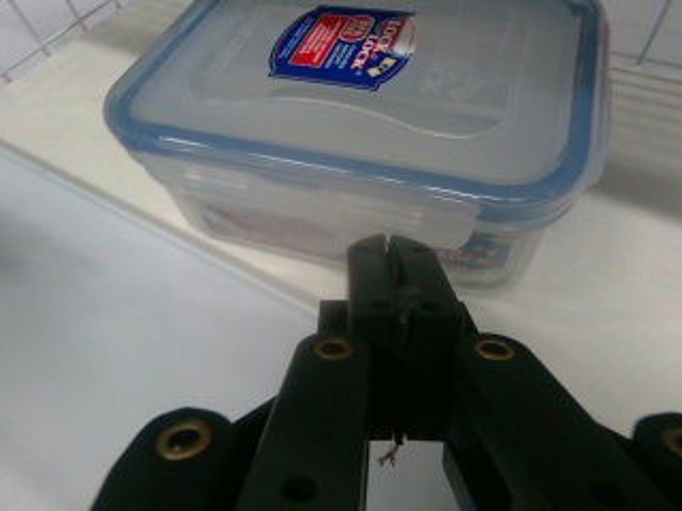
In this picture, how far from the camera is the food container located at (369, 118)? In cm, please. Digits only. 11.3
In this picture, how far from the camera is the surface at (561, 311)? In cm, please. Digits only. 13.1
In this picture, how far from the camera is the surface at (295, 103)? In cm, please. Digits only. 11.8
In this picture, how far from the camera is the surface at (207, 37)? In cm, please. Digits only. 14.0
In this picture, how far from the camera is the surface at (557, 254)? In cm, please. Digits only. 14.1
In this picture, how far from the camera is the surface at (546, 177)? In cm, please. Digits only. 9.9
